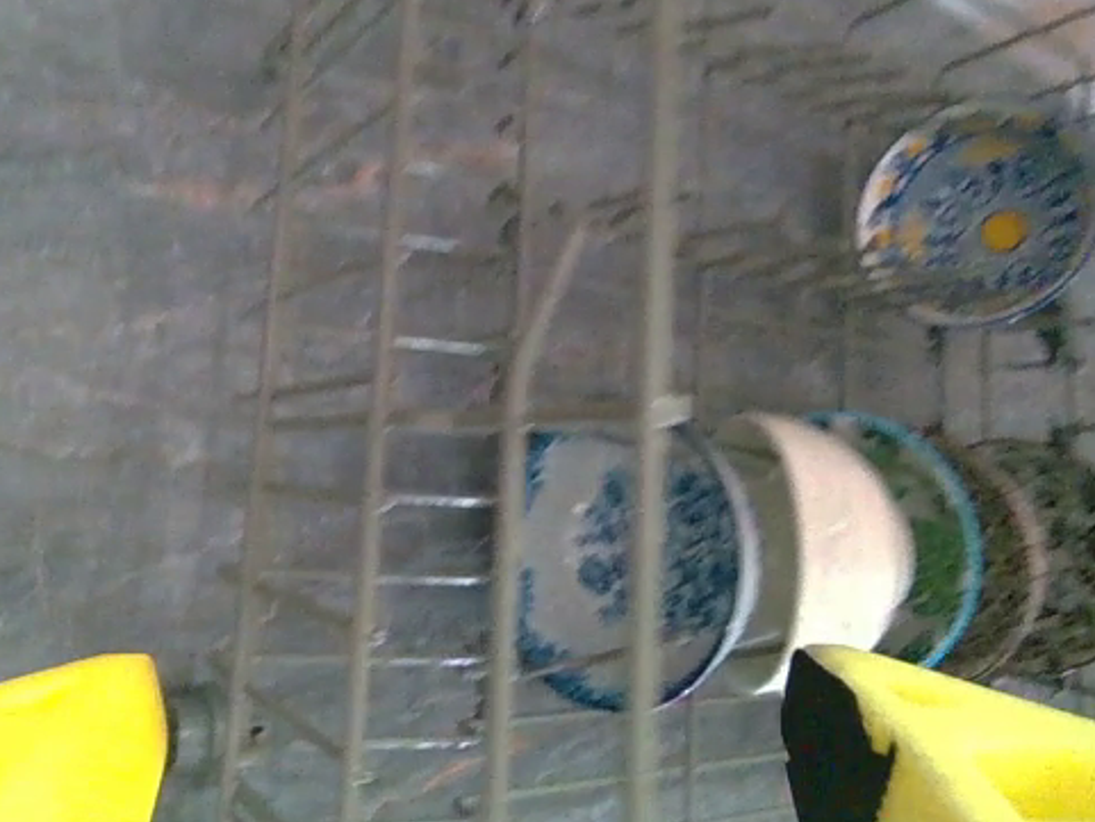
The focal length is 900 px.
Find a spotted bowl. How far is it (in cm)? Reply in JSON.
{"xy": [973, 215], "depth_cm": 50.0}
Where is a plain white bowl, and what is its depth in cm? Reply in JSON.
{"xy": [847, 533], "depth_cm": 32.9}
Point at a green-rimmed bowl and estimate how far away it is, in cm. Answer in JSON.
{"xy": [932, 540], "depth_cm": 36.7}
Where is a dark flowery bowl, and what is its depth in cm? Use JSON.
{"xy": [1082, 556], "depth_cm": 41.4}
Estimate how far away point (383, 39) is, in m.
0.398
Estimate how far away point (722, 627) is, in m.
0.308
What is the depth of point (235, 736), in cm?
33.5
